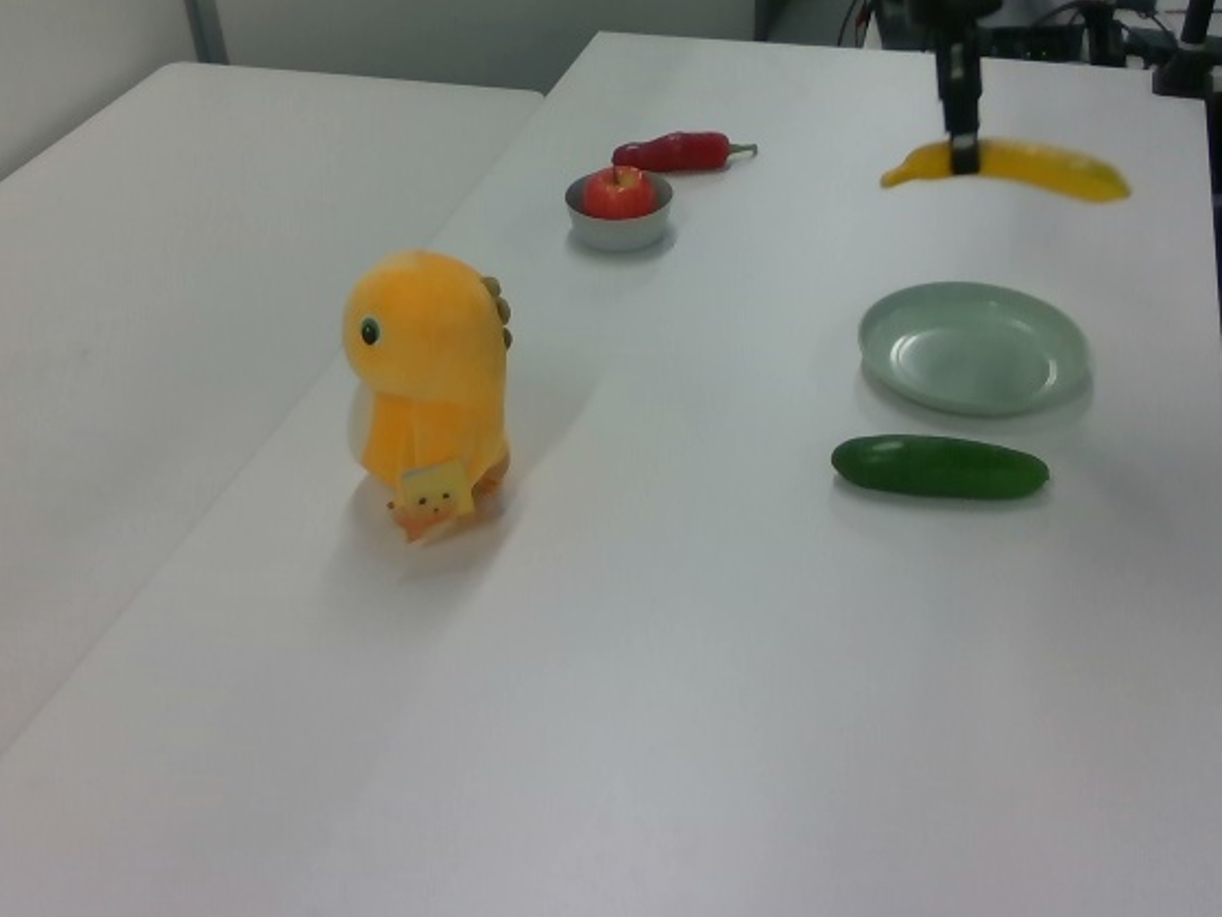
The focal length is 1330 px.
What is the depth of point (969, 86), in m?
1.041
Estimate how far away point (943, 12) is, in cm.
104.5
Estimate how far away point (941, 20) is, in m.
1.048
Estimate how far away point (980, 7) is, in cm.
104.1
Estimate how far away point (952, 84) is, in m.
1.051
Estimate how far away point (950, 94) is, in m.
1.051
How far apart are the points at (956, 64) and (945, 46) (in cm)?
2.0
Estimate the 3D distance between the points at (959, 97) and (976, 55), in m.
0.045
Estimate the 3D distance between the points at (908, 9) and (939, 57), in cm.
4.6
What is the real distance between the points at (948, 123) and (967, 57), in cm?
5.3
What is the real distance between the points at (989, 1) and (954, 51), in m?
0.045
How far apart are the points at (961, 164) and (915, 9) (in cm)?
13.5
